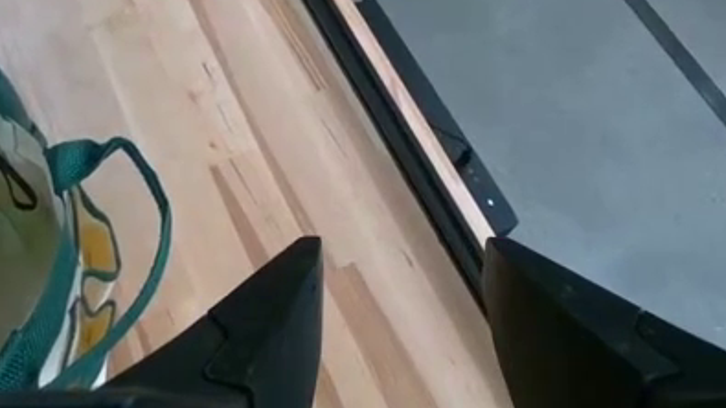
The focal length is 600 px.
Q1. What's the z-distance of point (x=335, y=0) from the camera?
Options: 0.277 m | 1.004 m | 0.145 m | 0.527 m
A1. 0.527 m

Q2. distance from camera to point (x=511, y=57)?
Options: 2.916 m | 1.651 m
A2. 1.651 m

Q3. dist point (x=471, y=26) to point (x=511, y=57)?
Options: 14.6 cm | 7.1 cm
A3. 14.6 cm

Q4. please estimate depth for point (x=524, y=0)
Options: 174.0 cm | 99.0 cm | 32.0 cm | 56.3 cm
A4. 174.0 cm

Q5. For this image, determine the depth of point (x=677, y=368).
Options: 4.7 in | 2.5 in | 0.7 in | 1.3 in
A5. 2.5 in

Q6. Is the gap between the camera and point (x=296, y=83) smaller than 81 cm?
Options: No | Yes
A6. Yes

